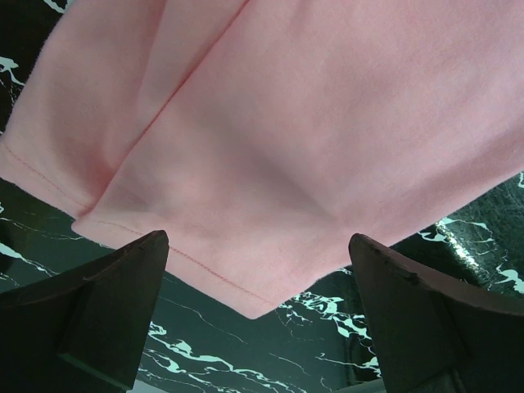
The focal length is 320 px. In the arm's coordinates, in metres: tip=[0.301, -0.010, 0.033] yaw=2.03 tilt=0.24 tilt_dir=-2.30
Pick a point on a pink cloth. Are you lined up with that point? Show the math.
Pink cloth: at (263, 130)
Spot straight below the gripper: (262, 218)
Gap right in the image ≈ 0.000 m
Gap up in the image ≈ 0.050 m
Image right, in the arm's axes = (cos(yaw), sin(yaw)) = (cos(2.03), sin(2.03)) = (-0.443, 0.896)
Image up, in the arm's axes = (-sin(yaw), cos(yaw)) = (-0.896, -0.443)
Move = gap right × image right + gap up × image up = 0.000 × (-0.443, 0.896) + 0.050 × (-0.896, -0.443) = (-0.045, -0.022) m
New position = tip + move = (0.301, -0.010) + (-0.045, -0.022) = (0.256, -0.032) m
Distance to move = √((-0.045)² + (-0.022)²) = 0.050 m
Lined up (within 0.02 m)? 0.050 ≥ 0.02, so no
